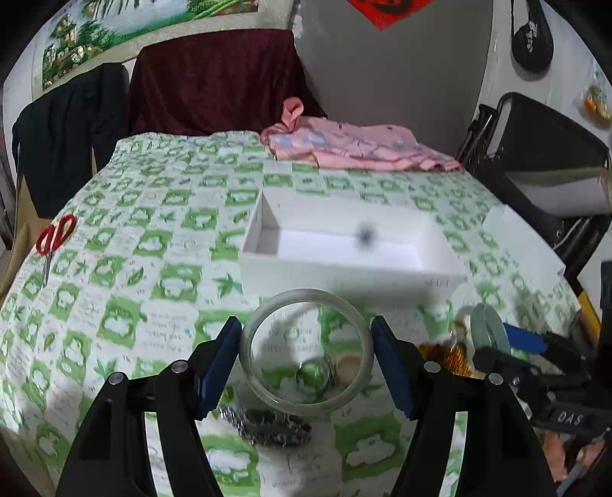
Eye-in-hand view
Out of the spot at (399,97) and the spot at (159,156), closest to the camera is the spot at (159,156).
Along the camera's viewing axis, the spot at (304,185) is 332 millimetres out.
Along the camera's viewing axis, the spot at (396,421) is 123 millimetres out.
